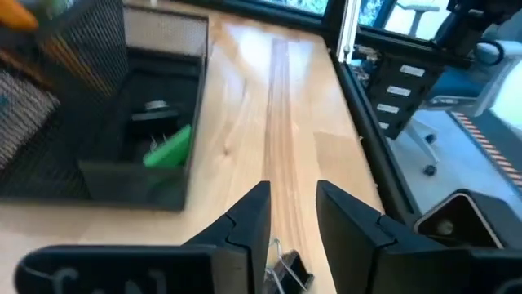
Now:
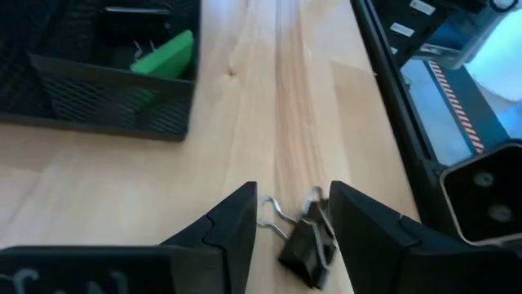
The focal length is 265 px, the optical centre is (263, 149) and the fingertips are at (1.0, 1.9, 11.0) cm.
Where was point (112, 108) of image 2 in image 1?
[131, 189]
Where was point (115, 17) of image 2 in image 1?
[138, 122]
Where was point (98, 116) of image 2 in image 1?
[120, 196]
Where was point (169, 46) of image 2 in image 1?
[175, 138]
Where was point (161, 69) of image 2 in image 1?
[167, 158]
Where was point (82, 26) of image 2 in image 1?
[115, 132]
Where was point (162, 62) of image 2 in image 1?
[169, 152]
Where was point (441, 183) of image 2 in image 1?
[415, 230]
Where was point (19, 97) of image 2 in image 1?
[64, 187]
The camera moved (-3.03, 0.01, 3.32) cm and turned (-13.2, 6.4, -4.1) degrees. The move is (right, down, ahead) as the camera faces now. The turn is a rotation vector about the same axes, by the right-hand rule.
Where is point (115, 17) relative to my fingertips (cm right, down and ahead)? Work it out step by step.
Same point in image 1: (138, 122)
Lens distortion: small
Corrected for the turn = (138, 122) rotated by (13.2, -6.4, 4.1) degrees = (96, 42)
Parallax in y = 42 - 17 = 25 px
Pixels from centre = 42 - 149 = -107 px
Depth = (focal length * move down - pixels from centre * move ahead) / parallax = (265 * 0.01 - (-107) * 3.32) / 25 = (2.65 - (-355.24)) / 25 = 357.89 / 25 = 14.3 cm
Right of the camera = (x - centre x) * depth / focal length = (115 - 263) * 14.3 / 265 = -8.0 cm
Down from the camera = (y - centre y) * depth / focal length = (17 - 149) * 14.3 / 265 = -7.1 cm
From the fingertips = (right, down, depth) - fingertips = (-8.0, -7.1, 14.3) - (1.0, 1.9, 11.0) = (-9.0, -9.0, 3.3) cm
Is that point where the fingertips would close? no
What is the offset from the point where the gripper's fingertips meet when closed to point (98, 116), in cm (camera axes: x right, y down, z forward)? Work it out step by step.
Same point in image 1: (120, 196)
Lens distortion: small
Corrected for the turn = (120, 196) rotated by (13.2, -6.4, 4.1) degrees = (80, 124)
Parallax in x = 80 - 98 = -18 px
Pixels from centre = 80 - 263 = -183 px
Depth = (focal length * move right - pixels from centre * move ahead) / parallax = (265 * (-3.03) - (-183) * 3.32) / (-18) = (-802.95 - (-607.56)) / (-18) = -195.39 / (-18) = 10.9 cm
Right of the camera = (x - centre x) * depth / focal length = (98 - 263) * 10.9 / 265 = -6.8 cm
Down from the camera = (y - centre y) * depth / focal length = (116 - 149) * 10.9 / 265 = -1.4 cm
From the fingertips = (right, down, depth) - fingertips = (-6.8, -1.4, 10.9) - (1.0, 1.9, 11.0) = (-7.8, -3.3, -0.1) cm
Is that point where the fingertips would close? no
